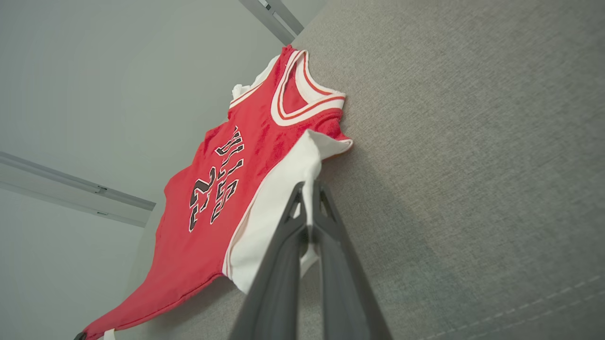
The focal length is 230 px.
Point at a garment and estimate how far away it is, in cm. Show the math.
Pixel: (261, 152)
Edge pixels: (148, 319), (316, 83)
Apparent span = √((316 - 148)² + (319 - 83)²) = 290 px
Physical span ≈ 31.4 cm
Distance = focal length · physical span / apparent span = 230 · 31.4 / 290 = 24.9 cm
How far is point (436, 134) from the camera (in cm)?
15.2
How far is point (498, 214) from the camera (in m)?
0.117
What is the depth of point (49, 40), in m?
0.604
